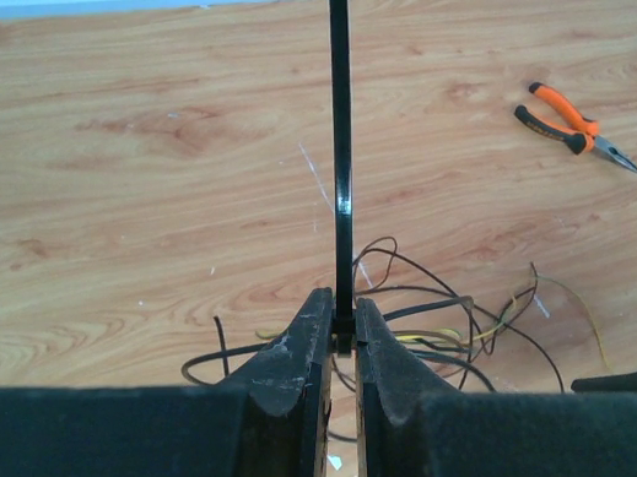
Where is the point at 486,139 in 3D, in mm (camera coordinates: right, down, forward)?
(189, -112, 530)

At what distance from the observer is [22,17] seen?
481 millimetres

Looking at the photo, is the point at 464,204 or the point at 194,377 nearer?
the point at 194,377

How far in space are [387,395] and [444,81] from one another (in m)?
0.54

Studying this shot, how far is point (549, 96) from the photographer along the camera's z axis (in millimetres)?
552

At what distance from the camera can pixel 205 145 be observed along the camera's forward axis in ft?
1.53

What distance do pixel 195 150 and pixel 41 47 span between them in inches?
7.11

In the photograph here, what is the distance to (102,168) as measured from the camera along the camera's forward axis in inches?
17.38

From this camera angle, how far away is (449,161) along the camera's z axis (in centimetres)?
51.1

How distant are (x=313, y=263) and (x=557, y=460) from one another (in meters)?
0.41

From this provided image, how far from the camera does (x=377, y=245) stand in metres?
0.46

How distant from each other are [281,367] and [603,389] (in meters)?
0.33

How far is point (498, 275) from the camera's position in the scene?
47.3 cm

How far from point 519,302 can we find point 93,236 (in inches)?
15.82

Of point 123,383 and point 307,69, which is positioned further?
point 307,69

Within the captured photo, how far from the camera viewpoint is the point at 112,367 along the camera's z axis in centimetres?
38.6

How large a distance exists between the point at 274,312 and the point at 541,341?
0.861 feet

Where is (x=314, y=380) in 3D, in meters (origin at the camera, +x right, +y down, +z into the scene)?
(-0.001, 0.028, 0.093)

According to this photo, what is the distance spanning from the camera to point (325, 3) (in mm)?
557

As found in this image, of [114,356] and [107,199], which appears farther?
[107,199]

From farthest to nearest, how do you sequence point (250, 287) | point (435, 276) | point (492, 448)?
point (435, 276)
point (250, 287)
point (492, 448)

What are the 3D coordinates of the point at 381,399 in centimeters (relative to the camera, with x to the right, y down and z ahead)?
(0.9, 2.4, 7.1)

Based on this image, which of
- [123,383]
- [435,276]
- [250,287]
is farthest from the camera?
[435,276]
